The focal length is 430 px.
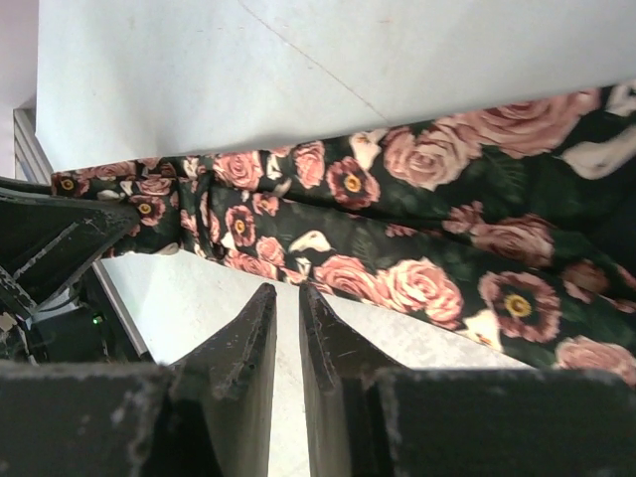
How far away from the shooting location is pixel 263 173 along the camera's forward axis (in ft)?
0.666

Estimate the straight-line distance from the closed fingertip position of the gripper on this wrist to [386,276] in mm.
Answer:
40

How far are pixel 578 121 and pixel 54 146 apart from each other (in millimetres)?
477

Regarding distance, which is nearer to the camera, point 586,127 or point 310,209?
point 586,127

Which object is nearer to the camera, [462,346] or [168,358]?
[462,346]

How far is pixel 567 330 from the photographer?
0.123 meters

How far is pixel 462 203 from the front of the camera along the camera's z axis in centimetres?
14.5

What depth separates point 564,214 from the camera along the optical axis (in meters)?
0.124

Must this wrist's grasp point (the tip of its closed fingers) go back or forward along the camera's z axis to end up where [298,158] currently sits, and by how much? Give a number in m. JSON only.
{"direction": "forward", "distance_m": 0.041}

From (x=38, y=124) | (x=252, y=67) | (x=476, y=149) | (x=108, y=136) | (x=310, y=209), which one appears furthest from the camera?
(x=38, y=124)

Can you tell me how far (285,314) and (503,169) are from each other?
0.445 feet

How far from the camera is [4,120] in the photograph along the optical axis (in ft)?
1.692

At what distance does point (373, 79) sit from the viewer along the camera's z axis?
0.532ft

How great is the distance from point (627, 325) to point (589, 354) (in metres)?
0.014

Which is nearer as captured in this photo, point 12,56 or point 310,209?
point 310,209

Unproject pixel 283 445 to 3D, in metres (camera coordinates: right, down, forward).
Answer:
(-0.021, 0.128, 0.261)

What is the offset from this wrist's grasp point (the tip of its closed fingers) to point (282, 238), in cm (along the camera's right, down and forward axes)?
(-0.5, -1.8, 4.8)

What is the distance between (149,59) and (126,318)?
242 mm

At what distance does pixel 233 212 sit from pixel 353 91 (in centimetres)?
8.8

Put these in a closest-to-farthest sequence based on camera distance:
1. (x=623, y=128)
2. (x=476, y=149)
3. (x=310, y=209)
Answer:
(x=623, y=128) → (x=476, y=149) → (x=310, y=209)

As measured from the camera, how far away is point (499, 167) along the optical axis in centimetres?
13.4

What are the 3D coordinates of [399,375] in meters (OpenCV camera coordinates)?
(0.006, 0.011, 0.034)

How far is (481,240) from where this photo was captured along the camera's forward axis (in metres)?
0.139

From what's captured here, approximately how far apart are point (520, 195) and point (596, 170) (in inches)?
0.81

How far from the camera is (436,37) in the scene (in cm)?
14.3

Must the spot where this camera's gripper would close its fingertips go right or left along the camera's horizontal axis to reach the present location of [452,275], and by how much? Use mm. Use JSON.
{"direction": "right", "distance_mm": 56}

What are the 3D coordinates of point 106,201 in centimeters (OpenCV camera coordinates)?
(-12.5, -2.2, 24.3)
